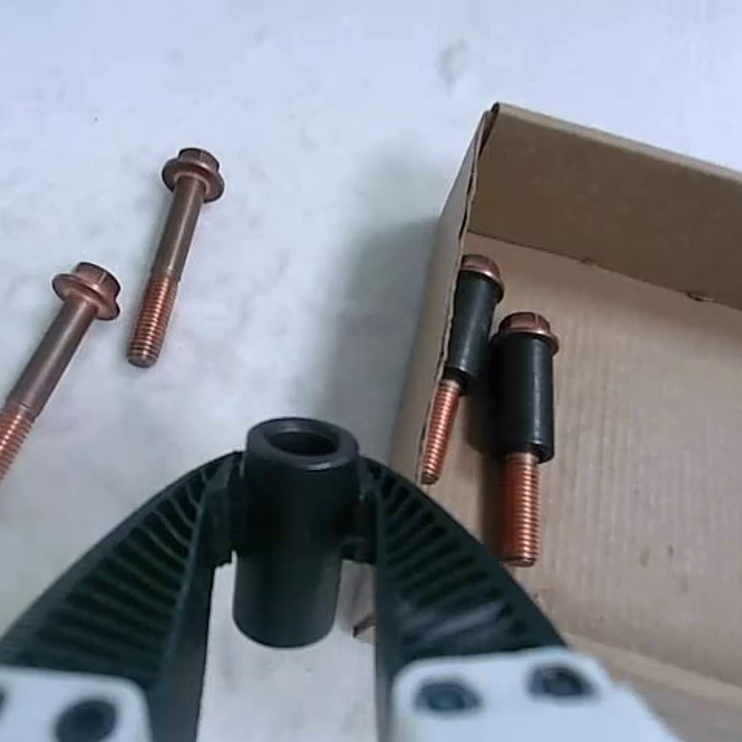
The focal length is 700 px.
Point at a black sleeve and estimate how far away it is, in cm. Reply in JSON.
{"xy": [296, 541], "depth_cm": 11.9}
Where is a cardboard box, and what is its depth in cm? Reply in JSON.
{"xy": [623, 186], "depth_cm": 21.7}
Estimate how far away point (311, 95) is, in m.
0.281
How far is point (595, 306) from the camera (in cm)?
24.2
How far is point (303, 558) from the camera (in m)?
0.121
